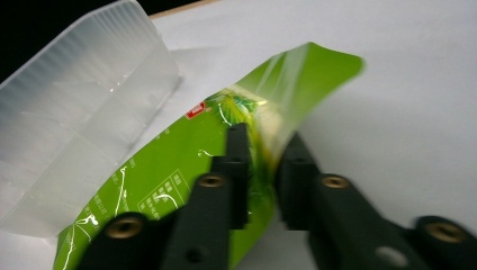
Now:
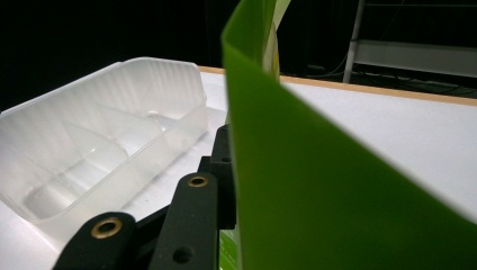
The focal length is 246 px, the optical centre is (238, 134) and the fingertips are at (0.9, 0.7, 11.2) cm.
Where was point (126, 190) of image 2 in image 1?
[94, 168]
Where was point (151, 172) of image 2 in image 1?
[120, 142]
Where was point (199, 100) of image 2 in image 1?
[157, 42]
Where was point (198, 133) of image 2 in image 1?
[168, 82]
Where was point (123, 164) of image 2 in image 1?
[71, 143]
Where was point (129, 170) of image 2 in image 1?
[85, 147]
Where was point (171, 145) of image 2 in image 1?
[133, 106]
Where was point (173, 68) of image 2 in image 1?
[115, 13]
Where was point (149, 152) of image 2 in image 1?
[103, 121]
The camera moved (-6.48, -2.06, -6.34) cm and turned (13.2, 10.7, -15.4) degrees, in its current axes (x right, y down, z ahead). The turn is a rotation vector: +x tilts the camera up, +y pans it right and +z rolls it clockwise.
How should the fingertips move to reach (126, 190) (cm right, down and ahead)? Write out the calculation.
Same point in image 1: (94, 168)
Lens distortion: small
With the camera's turn undone = (94, 168) rotated by (-13.2, -10.7, 15.4) degrees = (2, 182)
Disparity in x = 2 - 126 = -124 px
Pixels from centre = 2 - 238 = -236 px
Depth = (focal length * move right - pixels from centre * move ahead) / disparity = (246 * (-6.48) - (-236) * (-6.34)) / (-124) = (-1594.08 - 1496.24) / (-124) = -3090.32 / (-124) = 24.9 cm
Right of the camera = (x - centre x) * depth / focal length = (126 - 238) * 24.9 / 246 = -11.3 cm
Down from the camera = (y - centre y) * depth / focal length = (190 - 134) * 24.9 / 246 = 5.7 cm
From the fingertips = (right, down, depth) - fingertips = (-11.3, 5.7, 24.9) - (0.9, 0.7, 11.2) = (-12.2, 5.0, 13.7) cm
Between the fingers? no
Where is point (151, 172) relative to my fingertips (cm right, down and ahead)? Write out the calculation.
Same point in image 1: (120, 142)
Lens distortion: small
With the camera's turn undone = (120, 142) rotated by (-13.2, -10.7, 15.4) degrees = (49, 160)
Disparity in x = 49 - 151 = -102 px
Pixels from centre = 49 - 238 = -189 px
Depth = (focal length * move right - pixels from centre * move ahead) / disparity = (246 * (-6.48) - (-189) * (-6.34)) / (-102) = (-1594.08 - 1198.26) / (-102) = -2792.34 / (-102) = 27.4 cm
Right of the camera = (x - centre x) * depth / focal length = (151 - 238) * 27.4 / 246 = -9.7 cm
Down from the camera = (y - centre y) * depth / focal length = (172 - 134) * 27.4 / 246 = 4.2 cm
From the fingertips = (right, down, depth) - fingertips = (-9.7, 4.2, 27.4) - (0.9, 0.7, 11.2) = (-10.6, 3.5, 16.2) cm
Between the fingers? no
